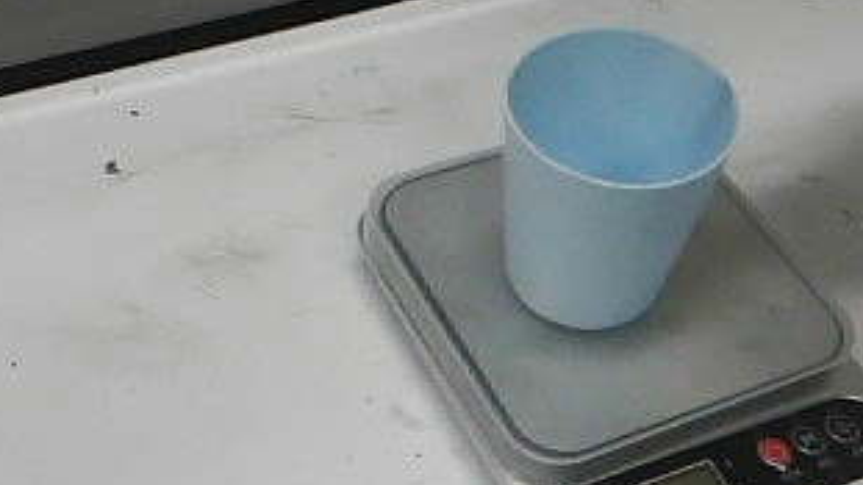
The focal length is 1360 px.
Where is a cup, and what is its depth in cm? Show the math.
Position in the image: (620, 120)
Edges: (620, 31), (620, 325)
Span in pixels = 325 - 31 = 294 px
True span ≈ 10.0 cm
Depth = focal length × true span / span in pixels = 1360 × 10.0 / 294 = 46.3 cm
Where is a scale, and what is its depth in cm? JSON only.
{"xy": [706, 447], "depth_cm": 47.2}
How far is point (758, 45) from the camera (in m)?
0.66
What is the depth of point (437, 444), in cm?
49.3
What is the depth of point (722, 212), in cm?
52.8
